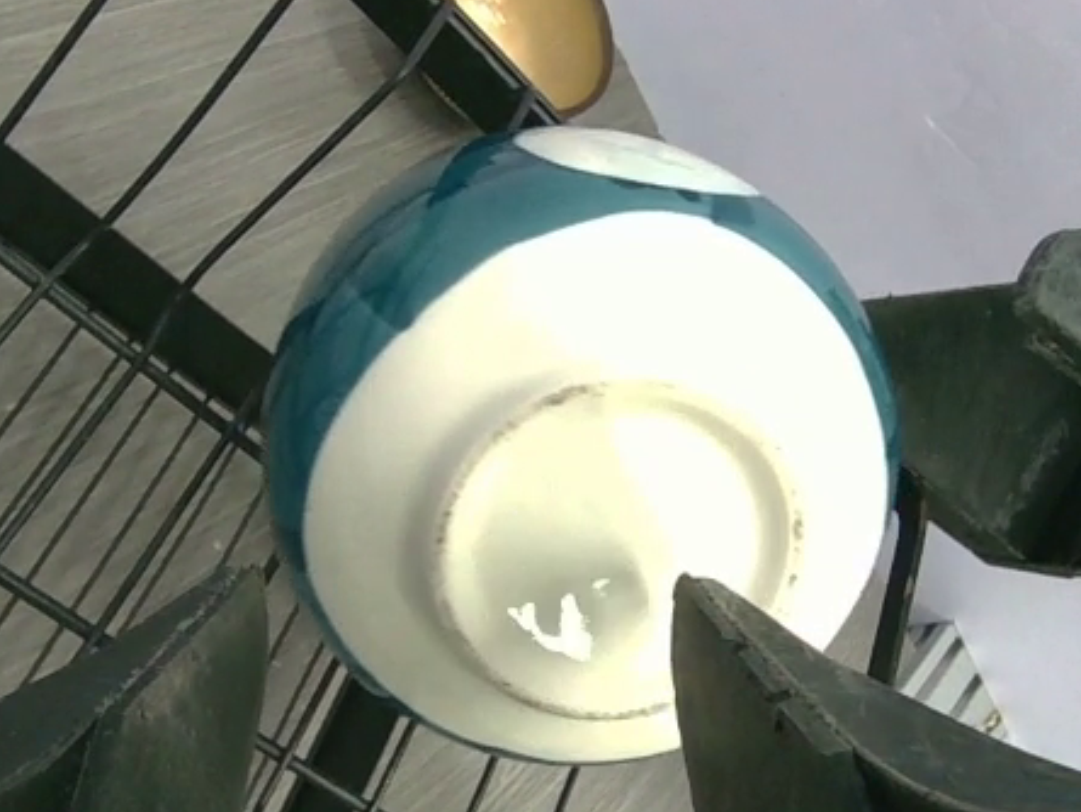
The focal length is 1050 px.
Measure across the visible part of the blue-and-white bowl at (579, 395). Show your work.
Actual size ≈ 9.6 cm
Opposite edges: (317, 615), (828, 260)
Apparent size = sqrt((828 - 317)^2 + (615 - 260)^2) = 622 px
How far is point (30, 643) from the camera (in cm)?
36.4
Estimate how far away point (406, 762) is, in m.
0.441
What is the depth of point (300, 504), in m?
0.159
